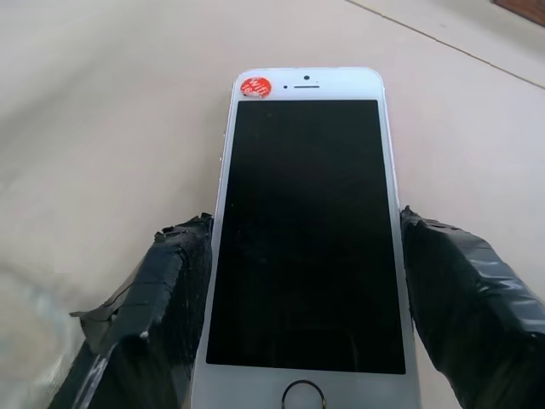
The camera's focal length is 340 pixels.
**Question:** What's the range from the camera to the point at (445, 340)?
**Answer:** Close to 0.071 m.

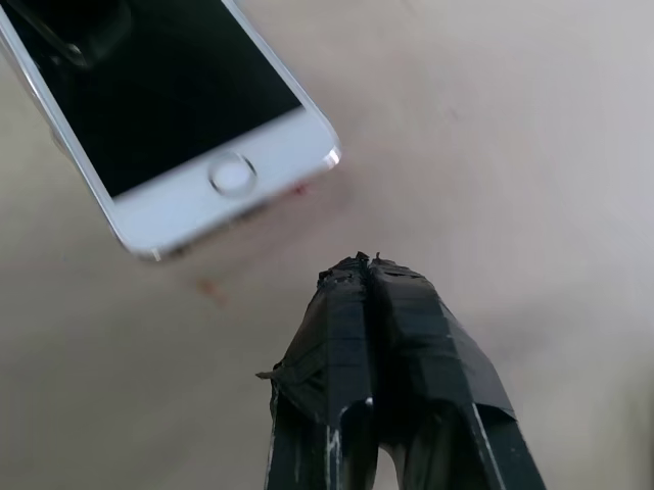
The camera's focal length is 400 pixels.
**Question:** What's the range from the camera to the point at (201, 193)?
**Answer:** Close to 0.102 m.

